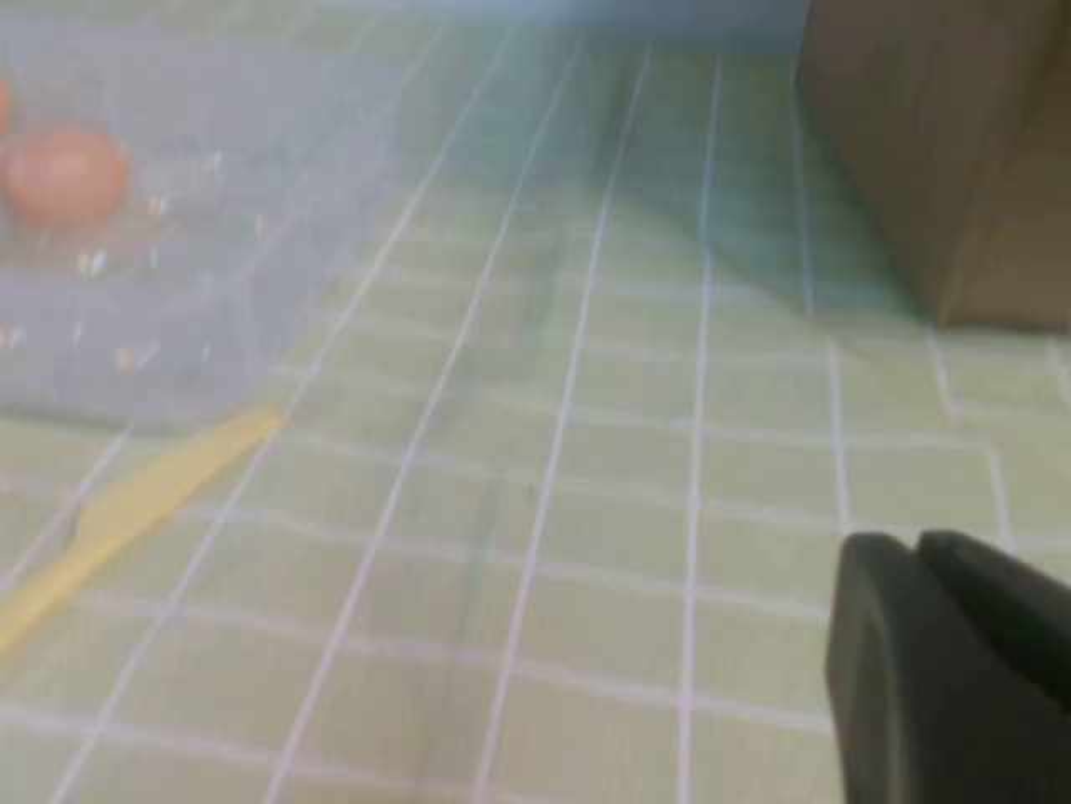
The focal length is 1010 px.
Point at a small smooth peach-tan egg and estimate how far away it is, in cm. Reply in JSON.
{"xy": [64, 176], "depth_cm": 42.4}
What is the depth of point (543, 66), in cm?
64.7
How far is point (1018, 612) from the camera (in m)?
0.09
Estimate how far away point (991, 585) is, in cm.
9.7
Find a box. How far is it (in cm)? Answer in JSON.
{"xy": [939, 99], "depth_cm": 41.7}
